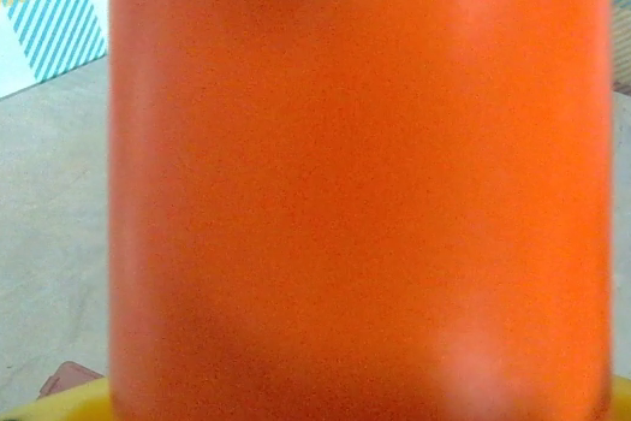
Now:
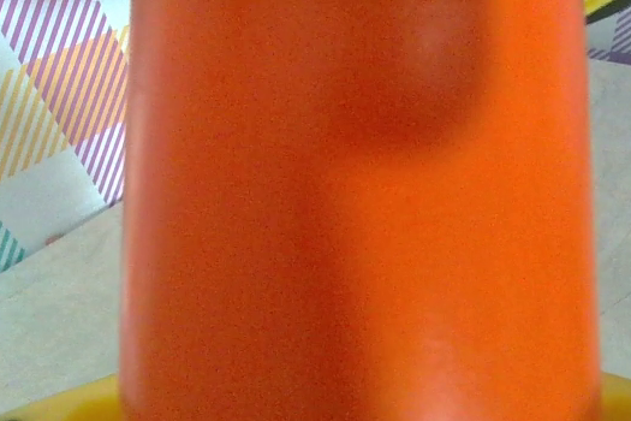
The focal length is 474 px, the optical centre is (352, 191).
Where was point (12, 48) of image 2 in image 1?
out of view
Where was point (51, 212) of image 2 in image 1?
out of view
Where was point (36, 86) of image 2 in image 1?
out of view
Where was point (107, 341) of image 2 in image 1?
out of view
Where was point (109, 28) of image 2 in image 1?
out of view
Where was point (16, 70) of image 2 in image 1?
out of view
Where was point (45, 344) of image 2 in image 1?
out of view
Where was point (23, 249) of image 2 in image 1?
out of view
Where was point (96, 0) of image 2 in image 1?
out of view
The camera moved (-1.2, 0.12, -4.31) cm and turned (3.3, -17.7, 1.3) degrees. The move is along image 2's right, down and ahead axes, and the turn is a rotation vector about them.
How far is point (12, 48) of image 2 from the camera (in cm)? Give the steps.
Match in image 1: out of view, so can't triangulate
Depth ≈ 41.3 cm
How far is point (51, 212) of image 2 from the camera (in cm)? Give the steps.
Match in image 1: out of view, so can't triangulate
Depth ≈ 47.9 cm
